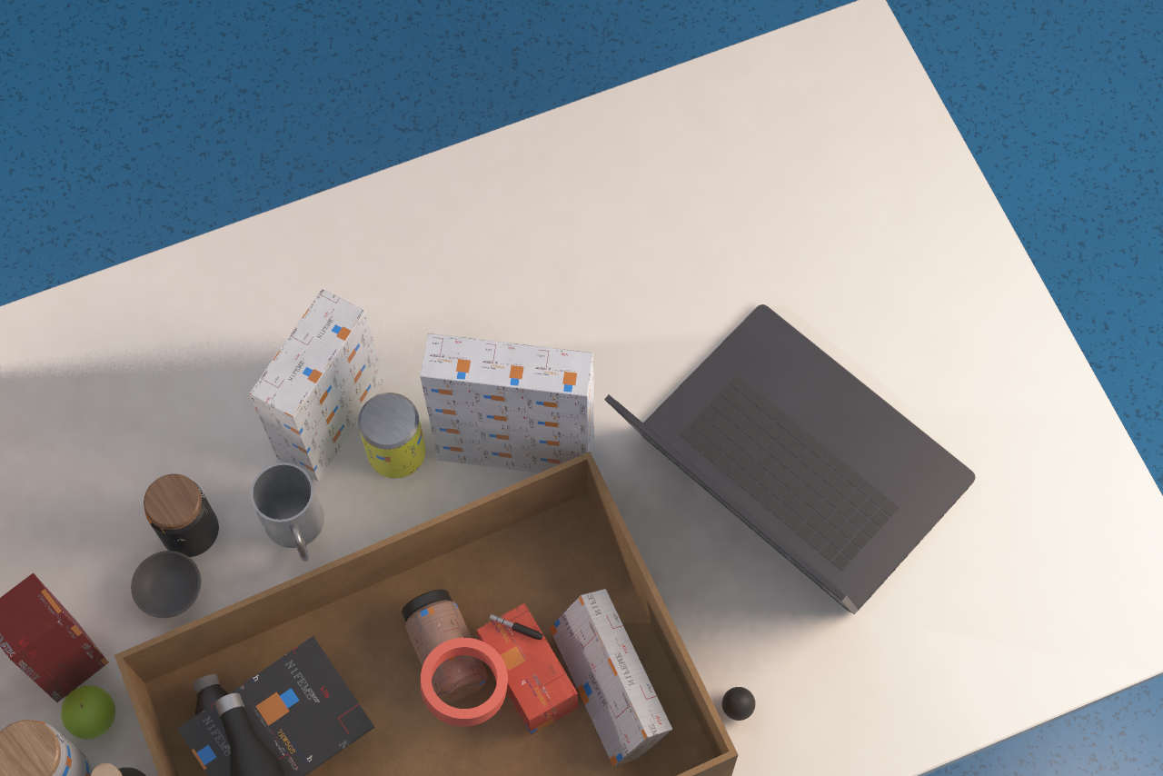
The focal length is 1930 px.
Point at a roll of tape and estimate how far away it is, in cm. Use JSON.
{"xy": [468, 650], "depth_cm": 224.3}
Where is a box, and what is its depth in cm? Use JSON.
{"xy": [610, 678], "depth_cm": 224.0}
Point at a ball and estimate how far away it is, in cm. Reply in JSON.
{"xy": [738, 703], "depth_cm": 227.1}
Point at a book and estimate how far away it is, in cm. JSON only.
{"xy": [286, 715], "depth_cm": 223.6}
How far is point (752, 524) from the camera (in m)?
2.168
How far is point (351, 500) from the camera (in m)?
2.415
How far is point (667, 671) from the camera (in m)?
2.324
